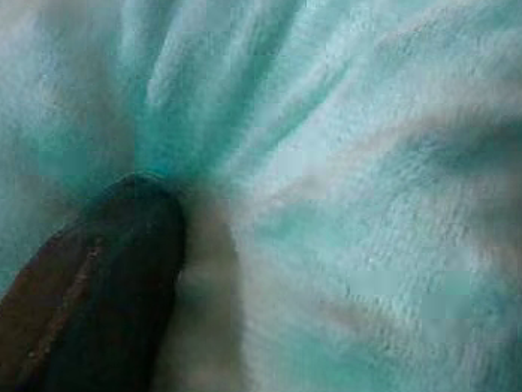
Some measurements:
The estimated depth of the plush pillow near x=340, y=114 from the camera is 8.5 cm.
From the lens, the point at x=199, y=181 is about 10.3 cm away.
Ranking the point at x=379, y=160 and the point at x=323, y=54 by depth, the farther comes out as the point at x=323, y=54.
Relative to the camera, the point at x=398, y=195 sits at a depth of 6.9 cm.
